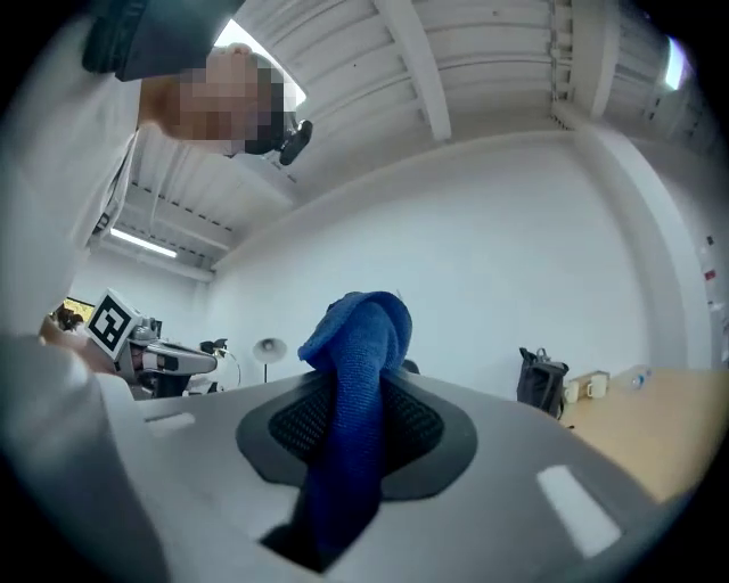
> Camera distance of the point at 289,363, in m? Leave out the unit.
1.294
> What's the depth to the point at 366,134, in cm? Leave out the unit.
117.5
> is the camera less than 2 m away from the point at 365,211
Yes
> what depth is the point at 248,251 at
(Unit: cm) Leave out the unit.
201.0
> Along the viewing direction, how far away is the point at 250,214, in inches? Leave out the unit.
76.1
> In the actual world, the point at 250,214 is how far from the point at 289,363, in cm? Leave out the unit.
194.6
